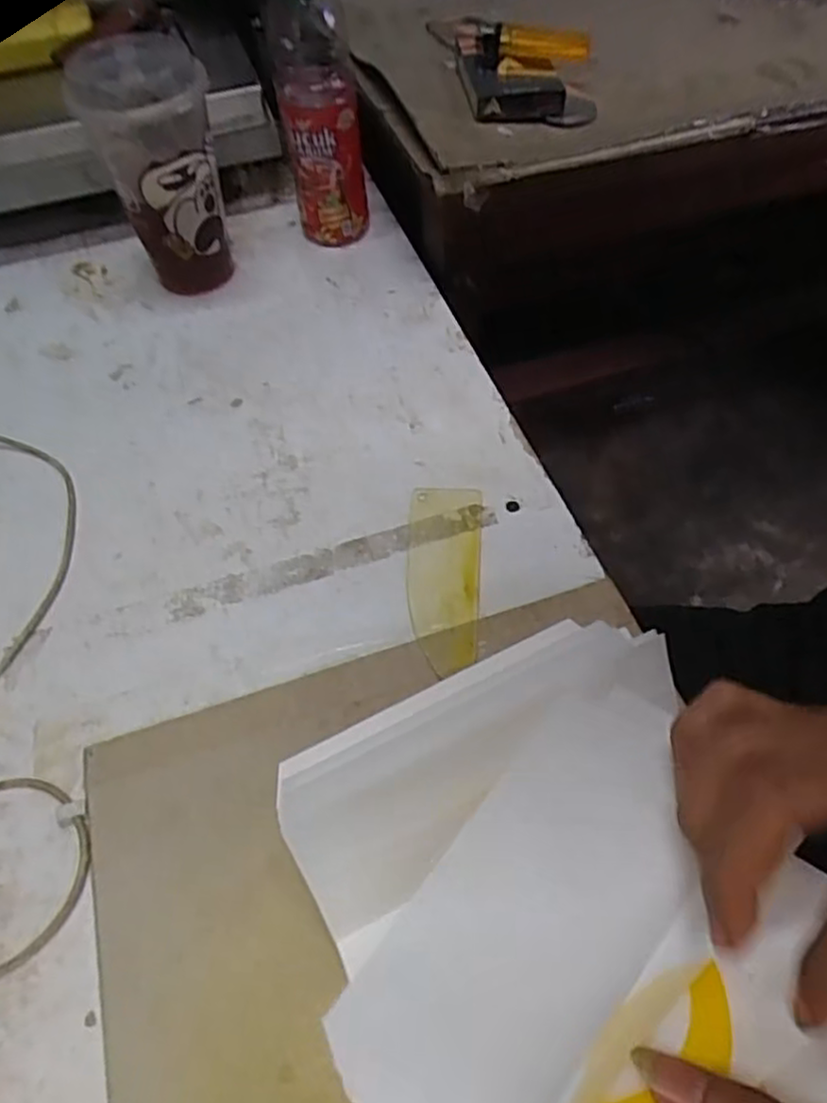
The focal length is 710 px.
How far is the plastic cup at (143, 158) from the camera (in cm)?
50.7
